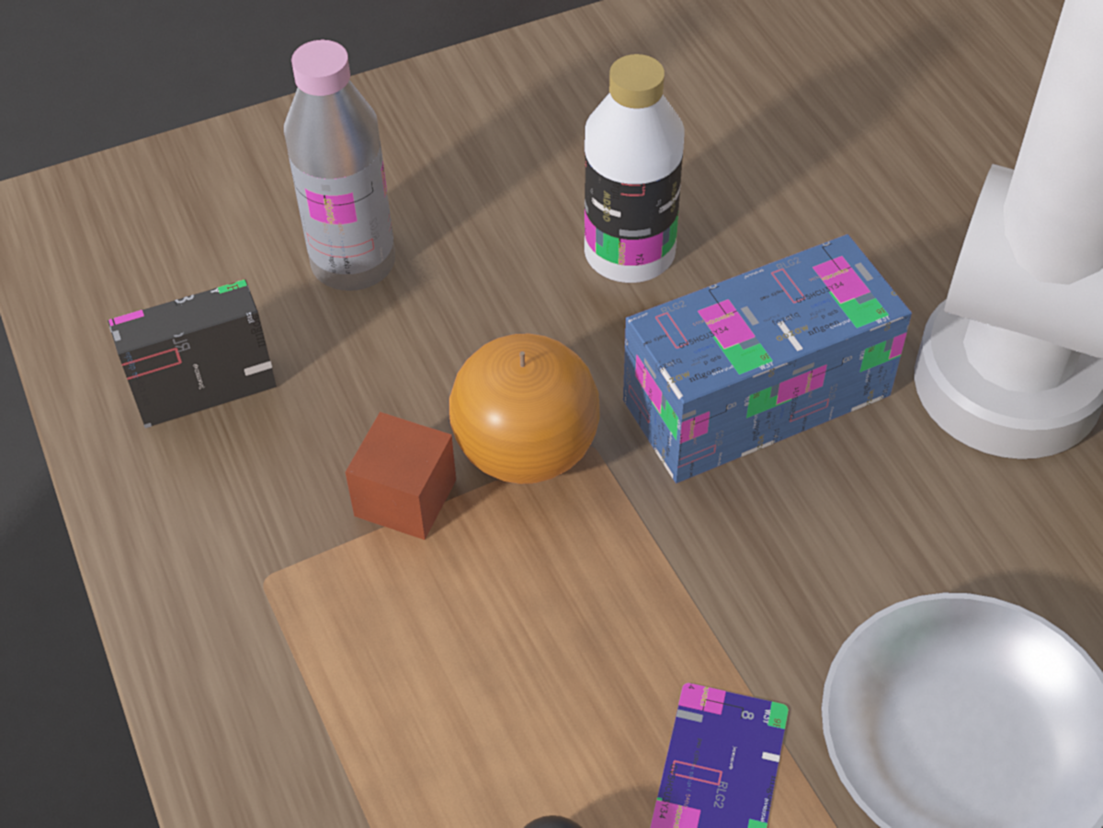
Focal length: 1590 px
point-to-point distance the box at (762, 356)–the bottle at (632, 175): 13.7 cm
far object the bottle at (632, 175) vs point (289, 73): Point (289, 73)
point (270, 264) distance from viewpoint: 98.3 cm
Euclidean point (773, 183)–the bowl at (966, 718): 38.3 cm
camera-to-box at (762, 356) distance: 83.9 cm
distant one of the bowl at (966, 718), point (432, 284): Point (432, 284)
